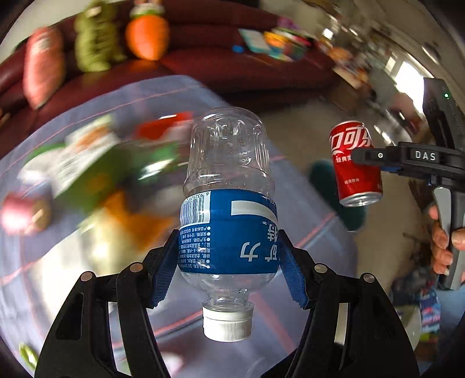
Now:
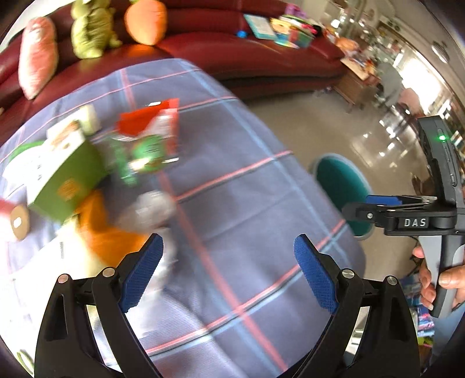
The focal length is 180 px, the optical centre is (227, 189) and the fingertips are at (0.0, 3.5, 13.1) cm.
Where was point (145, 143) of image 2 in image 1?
[165, 148]
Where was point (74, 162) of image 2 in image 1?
[105, 160]
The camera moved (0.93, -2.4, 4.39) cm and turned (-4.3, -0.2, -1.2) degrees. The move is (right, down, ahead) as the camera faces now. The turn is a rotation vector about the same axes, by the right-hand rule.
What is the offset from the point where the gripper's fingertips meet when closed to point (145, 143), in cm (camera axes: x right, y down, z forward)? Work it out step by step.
Match in image 1: (165, 148)
Lens distortion: too large to triangulate
Estimated depth ≈ 17.6 cm
Right of the camera ≈ -8.8 cm
Down from the camera ≈ -4.9 cm
From the fingertips = (right, down, depth) − fingertips = (-8.8, -4.9, 17.6) − (0.0, 3.5, 13.1) = (-8.8, -8.4, 4.5) cm
Would closing now pinch that exact spot? no
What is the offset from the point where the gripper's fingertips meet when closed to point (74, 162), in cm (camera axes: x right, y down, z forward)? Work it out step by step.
Match in image 1: (105, 160)
Lens distortion: too large to triangulate
Estimated depth ≈ 13.1 cm
Right of the camera ≈ -15.5 cm
Down from the camera ≈ -2.7 cm
From the fingertips = (right, down, depth) − fingertips = (-15.5, -2.7, 13.1) − (0.0, 3.5, 13.1) = (-15.5, -6.2, 0.0) cm
Would closing now pinch that exact spot? no
